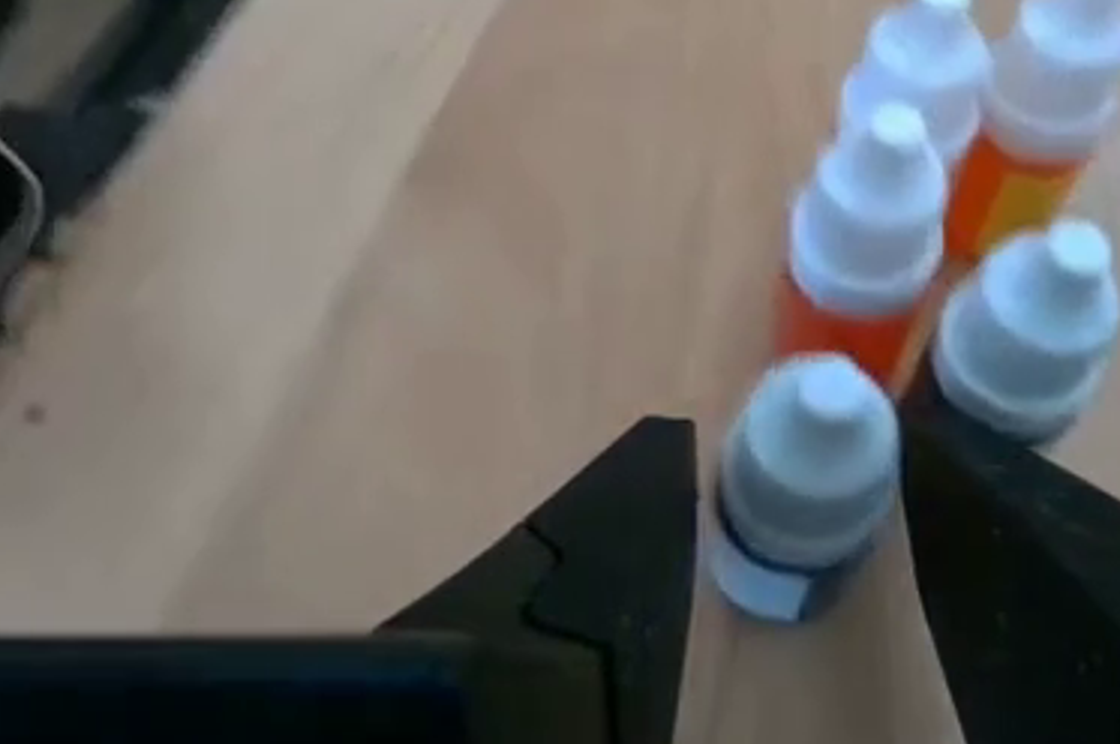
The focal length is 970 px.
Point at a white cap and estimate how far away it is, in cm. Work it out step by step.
Position in the image: (1019, 355)
Edge pixels: (952, 296), (1108, 348)
Apparent span = √((1108 − 952)² + (348 − 296)²) = 164 px
True span ≈ 1.6 cm
Depth = focal length × true span ÷ apparent span = 970 × 1.6 ÷ 164 = 9.5 cm
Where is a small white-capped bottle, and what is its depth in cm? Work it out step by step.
Position in the image: (812, 451)
Edge pixels: (725, 446), (878, 530)
Apparent span = √((878 − 725)² + (530 − 446)²) = 175 px
True span ≈ 1.7 cm
Depth = focal length × true span ÷ apparent span = 970 × 1.7 ÷ 175 = 9.4 cm
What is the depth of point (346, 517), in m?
0.124
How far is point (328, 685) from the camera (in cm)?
3.5
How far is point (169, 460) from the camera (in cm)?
12.7
